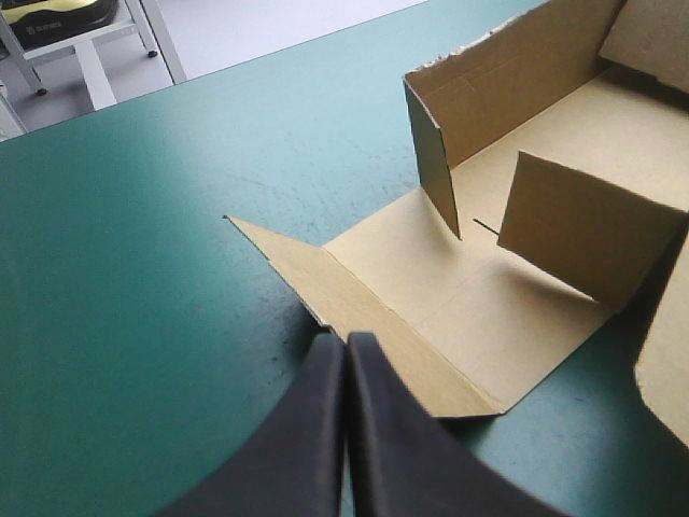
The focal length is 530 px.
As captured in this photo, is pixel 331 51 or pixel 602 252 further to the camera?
pixel 331 51

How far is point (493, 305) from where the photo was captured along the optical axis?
13.93 inches

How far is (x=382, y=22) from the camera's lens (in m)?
0.716

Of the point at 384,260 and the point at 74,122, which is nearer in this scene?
the point at 384,260

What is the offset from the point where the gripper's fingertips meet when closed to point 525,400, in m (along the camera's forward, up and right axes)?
(0.185, -0.064, 0.104)

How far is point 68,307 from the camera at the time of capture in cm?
39.7

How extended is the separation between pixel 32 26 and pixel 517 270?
340.6 centimetres

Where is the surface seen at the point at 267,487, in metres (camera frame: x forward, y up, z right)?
(0.063, -0.030, -0.009)

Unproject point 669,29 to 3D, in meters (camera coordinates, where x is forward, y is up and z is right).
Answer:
(0.449, 0.169, 0.275)

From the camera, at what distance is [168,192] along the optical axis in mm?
488

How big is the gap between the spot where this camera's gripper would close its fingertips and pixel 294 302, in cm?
25.8

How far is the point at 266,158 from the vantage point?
510 mm

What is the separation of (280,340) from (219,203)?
0.165m

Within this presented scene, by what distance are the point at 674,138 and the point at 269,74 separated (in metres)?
0.424

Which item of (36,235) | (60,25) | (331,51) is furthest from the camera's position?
(60,25)

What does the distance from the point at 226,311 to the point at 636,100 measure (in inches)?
15.95

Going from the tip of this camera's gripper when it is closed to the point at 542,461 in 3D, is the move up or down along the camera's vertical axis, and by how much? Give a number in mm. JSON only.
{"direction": "down", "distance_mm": 88}

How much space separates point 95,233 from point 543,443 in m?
0.376

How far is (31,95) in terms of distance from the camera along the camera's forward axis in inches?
107.86

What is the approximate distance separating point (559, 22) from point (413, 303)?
26.4 centimetres

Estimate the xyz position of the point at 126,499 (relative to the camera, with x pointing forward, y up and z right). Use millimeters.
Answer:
(289, -143, -115)

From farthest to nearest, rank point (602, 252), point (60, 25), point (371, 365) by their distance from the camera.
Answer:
point (60, 25), point (602, 252), point (371, 365)

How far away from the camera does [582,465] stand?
276 millimetres

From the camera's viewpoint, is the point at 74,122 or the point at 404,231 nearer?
the point at 404,231

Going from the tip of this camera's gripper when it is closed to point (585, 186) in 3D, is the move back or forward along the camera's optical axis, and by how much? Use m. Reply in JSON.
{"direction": "forward", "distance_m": 0.168}

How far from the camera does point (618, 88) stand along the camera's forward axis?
0.504m

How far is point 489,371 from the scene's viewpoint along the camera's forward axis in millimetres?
319
